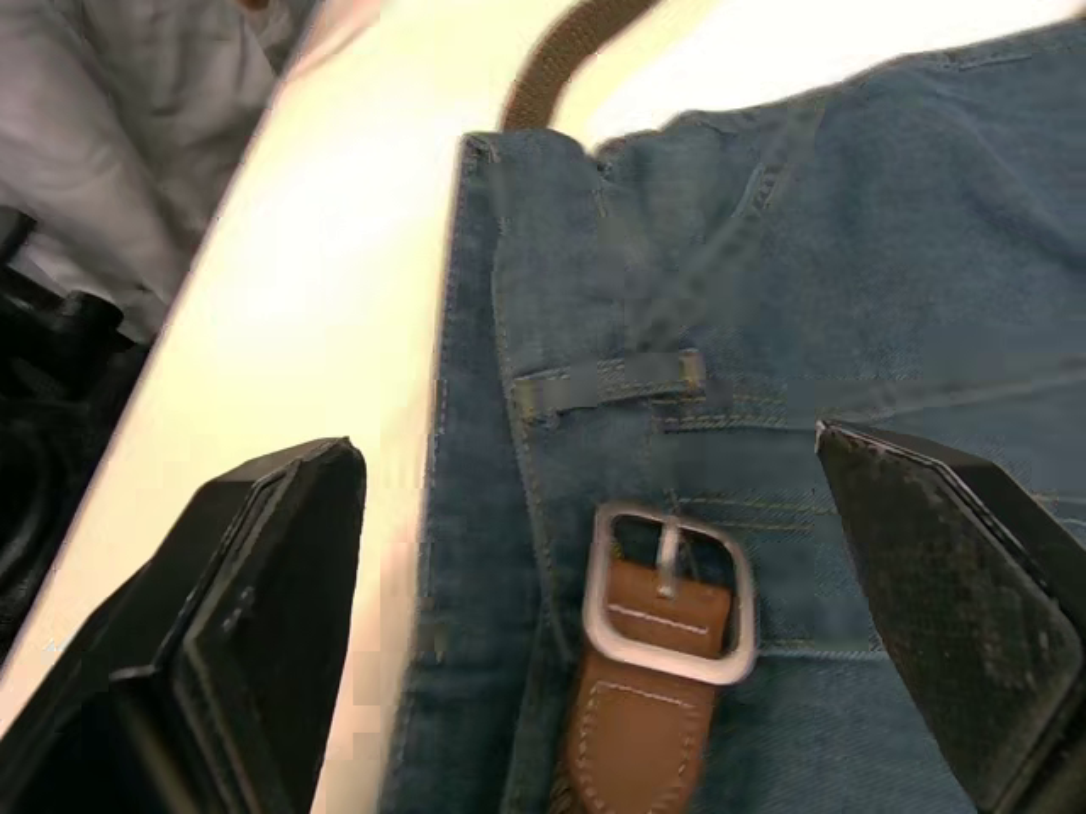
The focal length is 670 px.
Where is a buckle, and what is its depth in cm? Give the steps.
Position in the image: (722, 670)
Edge pixels: (587, 573), (753, 614)
Size in pixels = sqrt((753 - 587)**2 + (614 - 573)**2) = 171 px
Real size ~ 3.4 cm
Depth = focal length * real size / size in pixels = 670 * 3.4 / 171 = 13.3 cm
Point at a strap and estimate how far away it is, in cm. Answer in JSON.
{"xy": [638, 721], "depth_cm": 12.6}
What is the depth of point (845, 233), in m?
0.191
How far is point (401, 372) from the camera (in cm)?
19.8
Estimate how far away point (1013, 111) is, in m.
0.209
